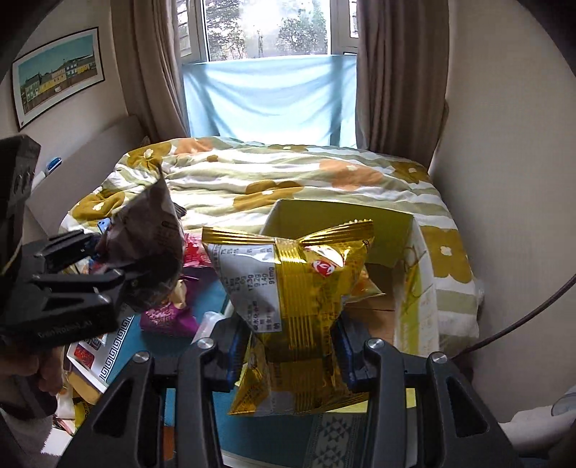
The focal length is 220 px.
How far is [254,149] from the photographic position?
3.750 ft

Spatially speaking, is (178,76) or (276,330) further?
(178,76)

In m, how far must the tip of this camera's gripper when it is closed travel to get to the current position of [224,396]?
0.260

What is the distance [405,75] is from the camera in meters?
0.842

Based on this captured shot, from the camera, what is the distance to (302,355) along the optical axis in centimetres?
8.8

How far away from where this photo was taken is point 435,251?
0.649 meters

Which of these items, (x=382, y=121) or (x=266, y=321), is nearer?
(x=266, y=321)

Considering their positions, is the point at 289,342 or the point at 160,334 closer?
the point at 289,342

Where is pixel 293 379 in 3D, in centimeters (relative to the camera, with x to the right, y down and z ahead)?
(0.2, 6.1, 8.8)

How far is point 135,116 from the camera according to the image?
1158mm

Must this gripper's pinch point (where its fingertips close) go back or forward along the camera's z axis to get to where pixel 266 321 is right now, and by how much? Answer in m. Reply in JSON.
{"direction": "back", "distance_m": 0.046}

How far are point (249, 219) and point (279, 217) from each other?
41.5 cm

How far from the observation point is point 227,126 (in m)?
1.434

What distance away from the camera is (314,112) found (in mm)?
1276

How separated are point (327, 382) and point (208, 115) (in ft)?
5.817

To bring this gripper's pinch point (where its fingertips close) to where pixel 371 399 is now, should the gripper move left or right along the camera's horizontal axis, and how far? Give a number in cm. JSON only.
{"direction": "right", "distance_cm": 2.4}

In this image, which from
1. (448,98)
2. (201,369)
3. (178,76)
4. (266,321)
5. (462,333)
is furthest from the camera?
(178,76)

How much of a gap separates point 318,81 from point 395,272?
1311 millimetres

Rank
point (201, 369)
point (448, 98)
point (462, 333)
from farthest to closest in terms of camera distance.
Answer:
point (448, 98) > point (462, 333) > point (201, 369)

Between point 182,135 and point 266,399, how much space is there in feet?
5.556

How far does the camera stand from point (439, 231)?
70.2 centimetres

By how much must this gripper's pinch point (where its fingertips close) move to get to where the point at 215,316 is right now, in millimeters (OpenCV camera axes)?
(-125, 83, 215)

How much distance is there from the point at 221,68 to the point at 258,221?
4.009 ft

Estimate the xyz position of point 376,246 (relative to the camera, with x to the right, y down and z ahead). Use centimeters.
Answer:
(16.6, 0.1, 40.0)

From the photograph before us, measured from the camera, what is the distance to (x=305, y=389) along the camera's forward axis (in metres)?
0.088

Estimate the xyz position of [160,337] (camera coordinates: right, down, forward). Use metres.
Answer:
(-0.242, 0.172, 0.337)

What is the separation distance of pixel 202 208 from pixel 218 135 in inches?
37.89
